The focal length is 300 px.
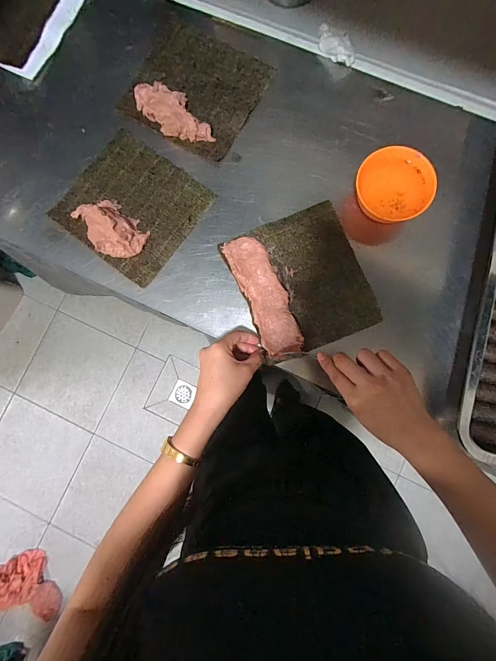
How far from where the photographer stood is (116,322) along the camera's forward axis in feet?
4.208

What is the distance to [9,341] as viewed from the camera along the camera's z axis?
1.278 meters

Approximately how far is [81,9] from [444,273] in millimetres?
724

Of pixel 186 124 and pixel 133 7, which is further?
pixel 133 7

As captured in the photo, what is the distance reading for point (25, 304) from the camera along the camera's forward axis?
130.0cm

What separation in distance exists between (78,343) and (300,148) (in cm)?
121.9

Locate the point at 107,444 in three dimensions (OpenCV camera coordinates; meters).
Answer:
(-0.586, 0.477, 1.249)

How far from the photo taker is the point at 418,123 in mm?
454

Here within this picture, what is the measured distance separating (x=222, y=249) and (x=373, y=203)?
0.232 metres

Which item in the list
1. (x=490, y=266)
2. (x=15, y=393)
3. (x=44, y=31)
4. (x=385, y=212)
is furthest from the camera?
(x=15, y=393)

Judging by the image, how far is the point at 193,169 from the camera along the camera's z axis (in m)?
0.470

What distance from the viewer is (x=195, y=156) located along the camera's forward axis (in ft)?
1.545

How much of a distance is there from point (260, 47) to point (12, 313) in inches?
54.43

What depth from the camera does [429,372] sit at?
427 mm

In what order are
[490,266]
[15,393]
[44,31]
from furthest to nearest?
[15,393] > [44,31] > [490,266]

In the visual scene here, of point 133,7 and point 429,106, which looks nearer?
point 429,106

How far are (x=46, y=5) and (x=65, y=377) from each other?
1.171 meters

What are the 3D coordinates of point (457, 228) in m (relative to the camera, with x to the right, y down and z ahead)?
(0.310, -0.151, 0.442)

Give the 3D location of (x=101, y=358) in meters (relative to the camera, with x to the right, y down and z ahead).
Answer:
(-0.631, 0.122, 1.288)

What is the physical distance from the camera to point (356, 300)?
442mm

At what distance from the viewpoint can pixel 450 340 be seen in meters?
0.429

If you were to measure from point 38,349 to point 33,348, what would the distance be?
20 mm
